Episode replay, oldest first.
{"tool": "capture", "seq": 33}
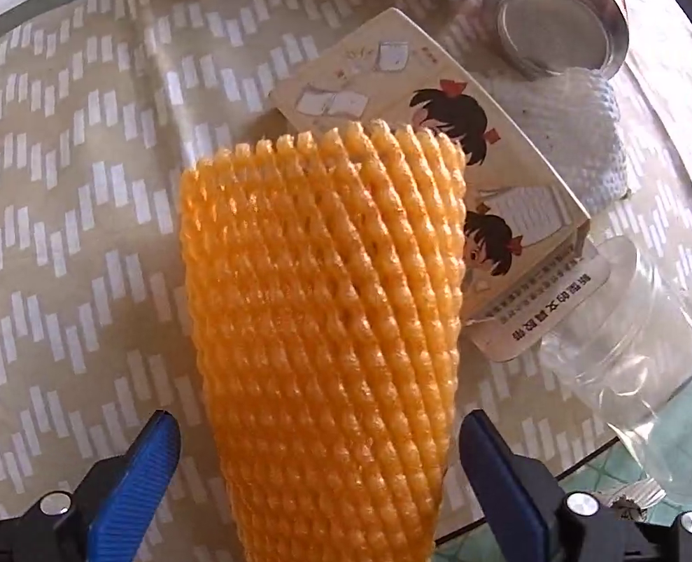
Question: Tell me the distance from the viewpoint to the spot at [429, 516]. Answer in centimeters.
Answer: 9.7

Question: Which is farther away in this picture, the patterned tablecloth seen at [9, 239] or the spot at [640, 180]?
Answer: spot at [640, 180]

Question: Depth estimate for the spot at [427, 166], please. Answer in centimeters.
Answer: 9.9

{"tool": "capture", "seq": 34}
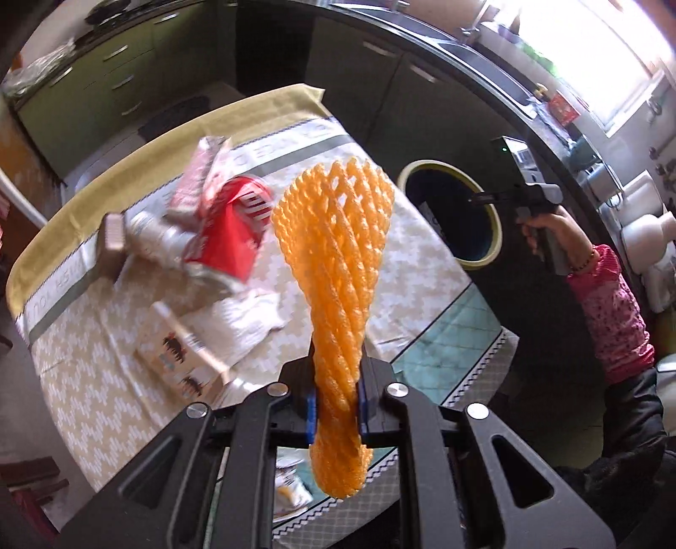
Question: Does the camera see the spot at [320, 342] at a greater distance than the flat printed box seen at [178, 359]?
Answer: Nope.

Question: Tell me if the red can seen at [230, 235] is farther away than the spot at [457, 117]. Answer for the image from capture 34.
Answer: Nope.

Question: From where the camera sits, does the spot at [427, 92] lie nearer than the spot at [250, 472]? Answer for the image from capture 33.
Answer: Nope.

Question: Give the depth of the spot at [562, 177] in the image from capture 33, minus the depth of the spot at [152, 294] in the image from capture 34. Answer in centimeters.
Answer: -10.3

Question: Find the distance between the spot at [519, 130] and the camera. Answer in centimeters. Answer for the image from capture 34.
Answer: 46.6

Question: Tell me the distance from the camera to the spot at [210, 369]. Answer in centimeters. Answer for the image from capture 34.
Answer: 19.9

